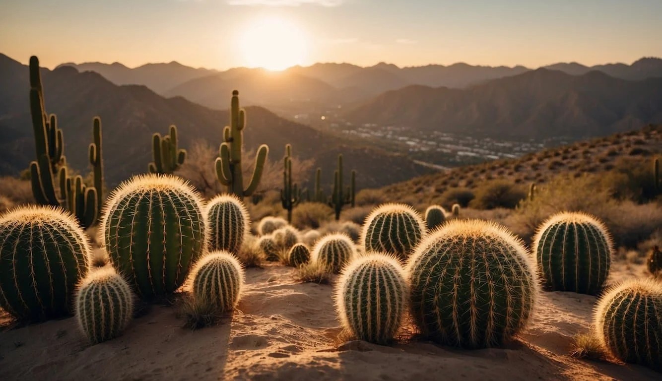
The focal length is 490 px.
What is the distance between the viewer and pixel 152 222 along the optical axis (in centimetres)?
613

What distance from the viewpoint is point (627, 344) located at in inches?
206

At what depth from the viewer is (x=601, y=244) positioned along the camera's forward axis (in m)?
7.80

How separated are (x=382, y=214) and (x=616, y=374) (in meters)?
4.03

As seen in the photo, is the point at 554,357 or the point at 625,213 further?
the point at 625,213

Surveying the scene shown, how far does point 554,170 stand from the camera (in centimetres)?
2728

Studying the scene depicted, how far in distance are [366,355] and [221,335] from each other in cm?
161

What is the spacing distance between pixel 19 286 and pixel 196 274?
209 cm

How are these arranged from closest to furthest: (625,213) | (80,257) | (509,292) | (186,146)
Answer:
(509,292) → (80,257) → (625,213) → (186,146)

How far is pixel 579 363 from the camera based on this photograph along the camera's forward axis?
5.12 metres

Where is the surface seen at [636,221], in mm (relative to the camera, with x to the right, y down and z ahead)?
(8320, 843, 13328)

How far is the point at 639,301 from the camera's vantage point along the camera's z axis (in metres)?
5.23

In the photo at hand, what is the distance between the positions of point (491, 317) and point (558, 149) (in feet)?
98.7

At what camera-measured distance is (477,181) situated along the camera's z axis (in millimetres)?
29125

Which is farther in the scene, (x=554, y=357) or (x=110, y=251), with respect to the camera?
(x=110, y=251)

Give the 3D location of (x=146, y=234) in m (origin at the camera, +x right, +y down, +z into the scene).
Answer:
(-2.31, 0.56, 6.14)

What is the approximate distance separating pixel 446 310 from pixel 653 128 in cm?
3153

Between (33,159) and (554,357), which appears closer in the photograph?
(554,357)

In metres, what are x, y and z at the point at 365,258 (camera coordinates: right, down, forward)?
(0.38, 0.74, 5.38)

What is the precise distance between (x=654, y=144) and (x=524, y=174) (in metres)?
6.85

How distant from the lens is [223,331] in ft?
17.6

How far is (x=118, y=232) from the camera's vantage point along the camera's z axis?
6184 mm

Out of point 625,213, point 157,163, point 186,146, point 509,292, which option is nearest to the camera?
point 509,292
